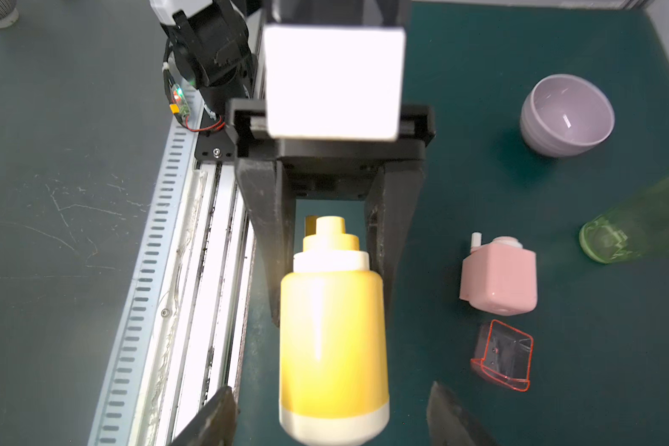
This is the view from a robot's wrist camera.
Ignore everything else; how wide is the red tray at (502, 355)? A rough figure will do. The width across the red tray at (502, 355) works out to 7 centimetres.
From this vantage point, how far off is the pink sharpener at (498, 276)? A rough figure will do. The estimated depth of the pink sharpener at (498, 276) from the camera is 32 centimetres.
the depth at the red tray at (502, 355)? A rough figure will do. The camera sees the red tray at (502, 355) at a depth of 36 centimetres.
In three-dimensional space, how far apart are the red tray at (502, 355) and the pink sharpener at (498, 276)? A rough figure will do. distance from the red tray at (502, 355) to the pink sharpener at (498, 276) is roughly 11 centimetres
